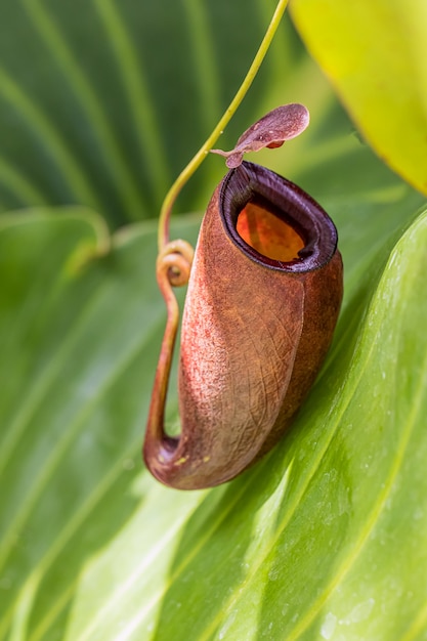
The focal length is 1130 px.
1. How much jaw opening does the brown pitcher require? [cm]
roughly 4.7 centimetres
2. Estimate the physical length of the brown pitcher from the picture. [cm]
roughly 10.2 centimetres
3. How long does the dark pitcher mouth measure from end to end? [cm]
roughly 4.3 centimetres
